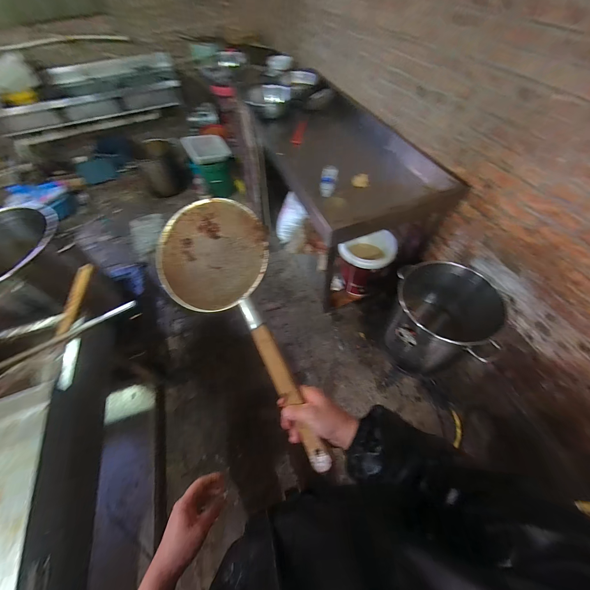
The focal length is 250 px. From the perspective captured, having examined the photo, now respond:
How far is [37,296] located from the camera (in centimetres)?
108.8

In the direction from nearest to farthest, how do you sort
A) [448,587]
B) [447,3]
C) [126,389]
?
[448,587], [447,3], [126,389]

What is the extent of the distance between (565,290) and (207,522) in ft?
4.29

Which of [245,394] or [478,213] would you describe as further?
[245,394]

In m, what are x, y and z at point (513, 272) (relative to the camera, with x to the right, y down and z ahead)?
(0.933, -0.097, 1.069)

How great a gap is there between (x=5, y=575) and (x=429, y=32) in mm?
2347

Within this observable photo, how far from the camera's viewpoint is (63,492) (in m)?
0.65

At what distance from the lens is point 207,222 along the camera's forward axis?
69.7 cm

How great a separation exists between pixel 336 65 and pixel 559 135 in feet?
5.31

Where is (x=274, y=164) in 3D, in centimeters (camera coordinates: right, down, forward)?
(-15.3, -96.4, 184.3)

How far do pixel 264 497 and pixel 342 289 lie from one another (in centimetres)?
130.0

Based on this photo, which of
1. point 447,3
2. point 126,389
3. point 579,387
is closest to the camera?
point 579,387

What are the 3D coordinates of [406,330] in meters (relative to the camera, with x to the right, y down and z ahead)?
(0.488, 0.154, 1.095)

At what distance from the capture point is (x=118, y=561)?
0.91m

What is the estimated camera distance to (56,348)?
37.78 inches

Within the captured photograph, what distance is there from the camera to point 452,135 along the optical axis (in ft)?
3.80

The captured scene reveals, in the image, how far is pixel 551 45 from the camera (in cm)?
81.1

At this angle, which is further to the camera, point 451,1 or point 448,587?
point 451,1

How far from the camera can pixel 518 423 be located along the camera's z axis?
121.2 centimetres

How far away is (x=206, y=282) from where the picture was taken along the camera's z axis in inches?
28.24

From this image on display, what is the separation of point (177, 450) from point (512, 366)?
1808 mm

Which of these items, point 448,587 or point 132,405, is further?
point 132,405

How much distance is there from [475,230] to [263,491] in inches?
68.78
